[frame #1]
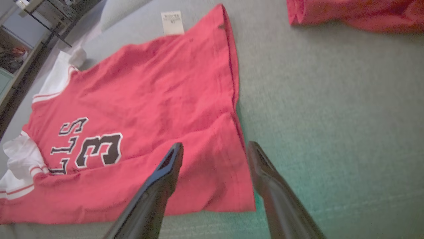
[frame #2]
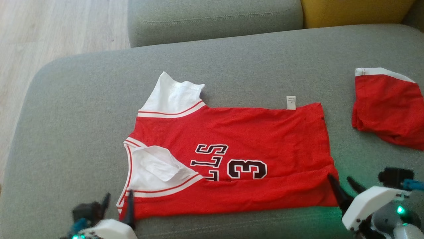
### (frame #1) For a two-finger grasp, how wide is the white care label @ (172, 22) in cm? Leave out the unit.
2.7

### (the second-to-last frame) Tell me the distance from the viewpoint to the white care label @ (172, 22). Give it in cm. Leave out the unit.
22.3

